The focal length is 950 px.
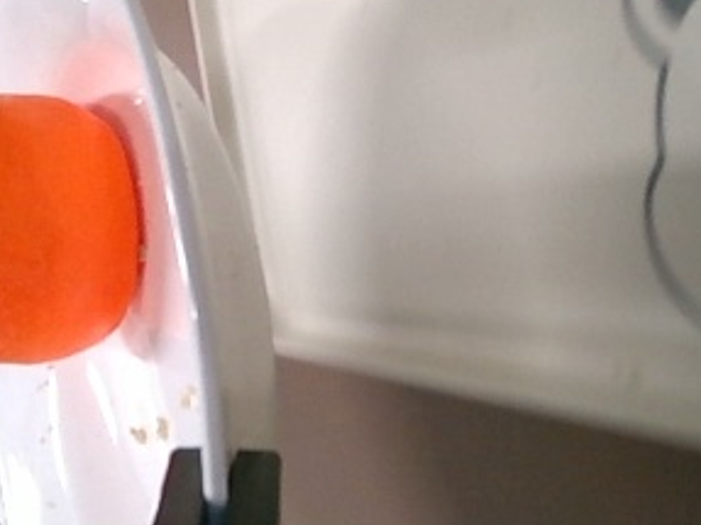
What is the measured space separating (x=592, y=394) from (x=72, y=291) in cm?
12.9

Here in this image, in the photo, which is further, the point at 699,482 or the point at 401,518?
the point at 401,518

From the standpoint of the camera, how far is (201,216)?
147mm

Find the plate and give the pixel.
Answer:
(174, 284)

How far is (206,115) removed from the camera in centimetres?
17.3

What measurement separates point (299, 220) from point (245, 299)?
0.717ft

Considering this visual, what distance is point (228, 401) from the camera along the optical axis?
144 millimetres

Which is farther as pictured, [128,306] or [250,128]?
[250,128]

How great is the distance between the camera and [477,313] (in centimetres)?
28.1

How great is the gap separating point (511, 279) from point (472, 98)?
51 mm

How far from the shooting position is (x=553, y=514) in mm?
270

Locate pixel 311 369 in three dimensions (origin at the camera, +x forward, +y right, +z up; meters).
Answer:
(0.403, -0.017, -0.044)

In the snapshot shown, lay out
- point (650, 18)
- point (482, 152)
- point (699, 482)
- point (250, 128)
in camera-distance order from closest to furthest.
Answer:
point (650, 18)
point (699, 482)
point (482, 152)
point (250, 128)

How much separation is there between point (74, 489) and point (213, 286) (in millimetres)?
158

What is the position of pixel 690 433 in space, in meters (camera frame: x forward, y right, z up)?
(0.215, 0.074, -0.037)

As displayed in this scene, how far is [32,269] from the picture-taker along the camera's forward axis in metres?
0.209

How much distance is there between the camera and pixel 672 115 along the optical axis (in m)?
0.200

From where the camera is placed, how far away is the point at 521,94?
24.2 cm
